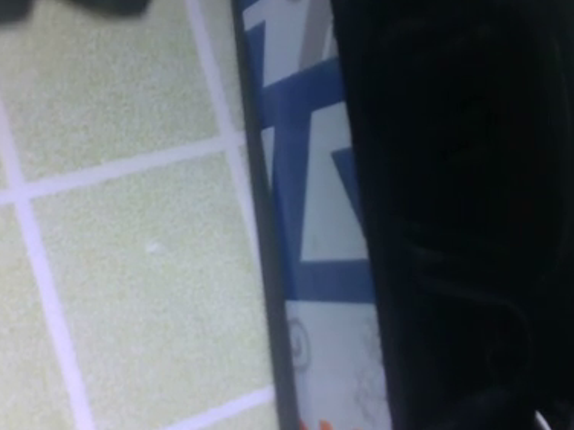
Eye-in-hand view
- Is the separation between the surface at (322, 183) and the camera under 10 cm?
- no
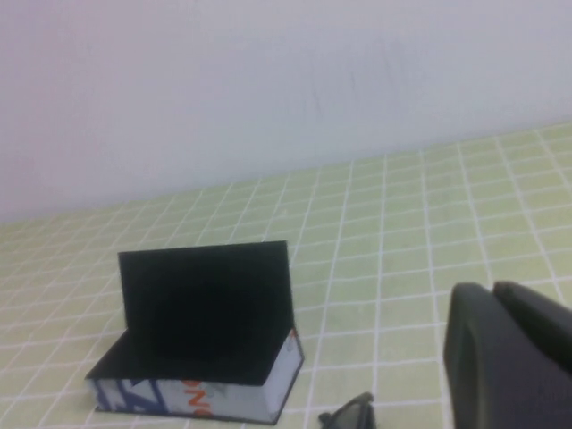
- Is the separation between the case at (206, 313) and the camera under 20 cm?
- no
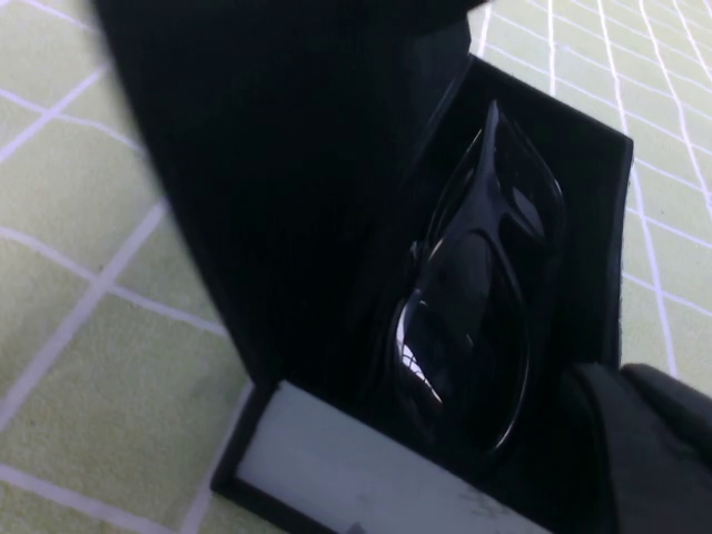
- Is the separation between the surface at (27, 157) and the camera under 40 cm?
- yes
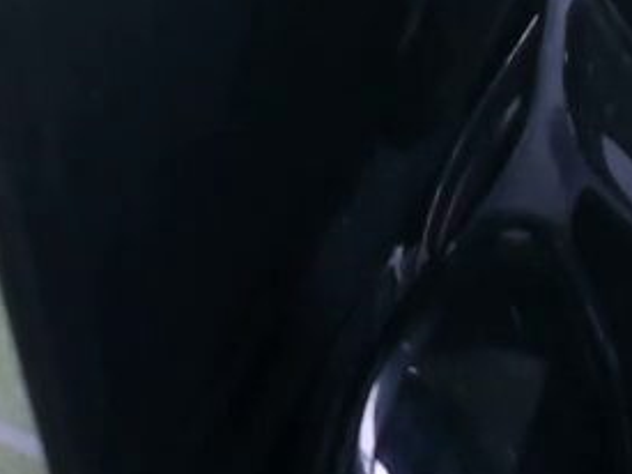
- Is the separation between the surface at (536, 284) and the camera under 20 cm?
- yes
